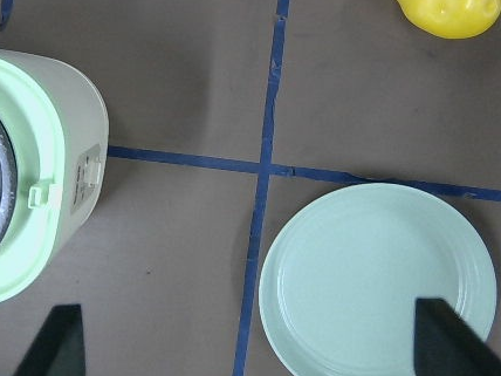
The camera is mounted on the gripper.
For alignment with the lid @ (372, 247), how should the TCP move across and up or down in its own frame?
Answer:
Right: 13.6 centimetres; down: 8.9 centimetres
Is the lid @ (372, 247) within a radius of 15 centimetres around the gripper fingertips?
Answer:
No
